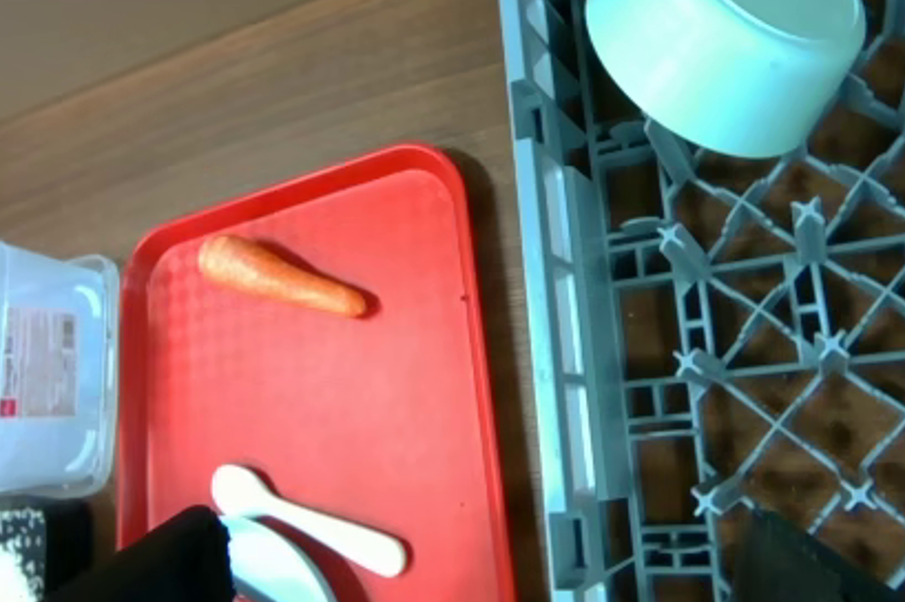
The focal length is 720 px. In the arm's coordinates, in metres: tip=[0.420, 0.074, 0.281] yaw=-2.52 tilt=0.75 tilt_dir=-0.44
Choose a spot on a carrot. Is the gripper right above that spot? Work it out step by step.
Carrot: pixel (237, 262)
Spot straight below the gripper: (718, 467)
Offset right in the image ≈ -0.293 m
Offset up in the image ≈ 0.123 m
Image right, in the arm's axes = (cos(yaw), sin(yaw)) = (cos(-2.52), sin(-2.52)) = (-0.813, -0.582)
Image up, in the arm's axes = (-sin(yaw), cos(yaw)) = (0.582, -0.813)
Move = offset right × image right + offset up × image up = -0.293 × (-0.813, -0.582) + 0.123 × (0.582, -0.813) = (0.310, 0.071) m
Goal = tip + move = (0.420, 0.074) + (0.310, 0.071) = (0.730, 0.145) m
Distance to move = √(0.310² + 0.071²) = 0.318 m
Lined up (within 0.02 m)? 0.318 ≥ 0.02, so no
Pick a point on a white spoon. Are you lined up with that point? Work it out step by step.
White spoon: pixel (370, 547)
Spot straight below the gripper: (718, 467)
Offset right in the image ≈ -0.199 m
Offset up in the image ≈ -0.052 m
Image right, in the arm's axes = (cos(yaw), sin(yaw)) = (cos(-2.52), sin(-2.52)) = (-0.813, -0.582)
Image up, in the arm's axes = (-sin(yaw), cos(yaw)) = (0.582, -0.813)
Move = offset right × image right + offset up × image up = -0.199 × (-0.813, -0.582) + (-0.052) × (0.582, -0.813) = (0.132, 0.158) m
Goal = tip + move = (0.420, 0.074) + (0.132, 0.158) = (0.552, 0.232) m
Distance to move = √(0.132² + 0.158²) = 0.206 m
Lined up (within 0.02 m)? 0.206 ≥ 0.02, so no
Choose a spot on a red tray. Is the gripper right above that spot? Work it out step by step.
Red tray: pixel (321, 399)
Spot straight below the gripper: (718, 467)
Offset right in the image ≈ -0.244 m
Offset up in the image ≈ 0.035 m
Image right, in the arm's axes = (cos(yaw), sin(yaw)) = (cos(-2.52), sin(-2.52)) = (-0.813, -0.582)
Image up, in the arm's axes = (-sin(yaw), cos(yaw)) = (0.582, -0.813)
Move = offset right × image right + offset up × image up = -0.244 × (-0.813, -0.582) + 0.035 × (0.582, -0.813) = (0.219, 0.114) m
Goal = tip + move = (0.420, 0.074) + (0.219, 0.114) = (0.639, 0.188) m
Distance to move = √(0.219² + 0.114²) = 0.247 m
Lined up (within 0.02 m)? 0.247 ≥ 0.02, so no
